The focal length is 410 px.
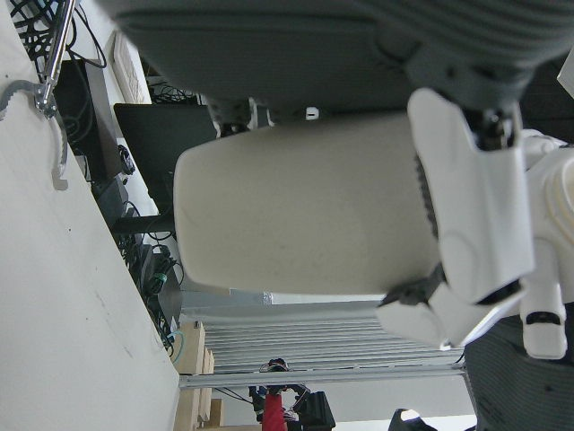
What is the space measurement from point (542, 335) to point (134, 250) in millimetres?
1073

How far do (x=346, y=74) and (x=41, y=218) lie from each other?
59.8 cm

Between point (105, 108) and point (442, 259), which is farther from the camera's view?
point (105, 108)

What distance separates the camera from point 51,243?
594 millimetres

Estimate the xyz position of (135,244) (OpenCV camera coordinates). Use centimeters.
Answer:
(-41.4, 8.4, 112.5)

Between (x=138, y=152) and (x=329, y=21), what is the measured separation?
0.888 meters

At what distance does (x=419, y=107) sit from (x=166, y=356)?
121.8 cm

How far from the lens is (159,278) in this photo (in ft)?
3.840

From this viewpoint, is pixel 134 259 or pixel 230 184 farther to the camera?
pixel 134 259

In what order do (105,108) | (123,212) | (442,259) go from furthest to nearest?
(123,212), (105,108), (442,259)

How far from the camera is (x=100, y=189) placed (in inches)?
34.31

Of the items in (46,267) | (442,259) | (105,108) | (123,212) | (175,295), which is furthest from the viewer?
(175,295)

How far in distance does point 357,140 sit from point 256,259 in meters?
0.045

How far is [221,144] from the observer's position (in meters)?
0.127

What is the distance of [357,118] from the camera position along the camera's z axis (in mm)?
116

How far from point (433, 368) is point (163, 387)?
2.593 ft

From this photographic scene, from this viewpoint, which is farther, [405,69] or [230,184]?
[230,184]

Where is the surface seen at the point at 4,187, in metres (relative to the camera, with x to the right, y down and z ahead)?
(-0.340, -0.032, 0.495)

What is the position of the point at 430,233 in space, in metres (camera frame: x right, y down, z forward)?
(0.037, 0.005, 0.110)

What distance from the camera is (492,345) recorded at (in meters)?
0.260

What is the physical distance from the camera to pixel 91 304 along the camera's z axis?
71.0 centimetres

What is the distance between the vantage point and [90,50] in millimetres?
870

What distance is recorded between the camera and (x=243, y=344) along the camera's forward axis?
218.2cm
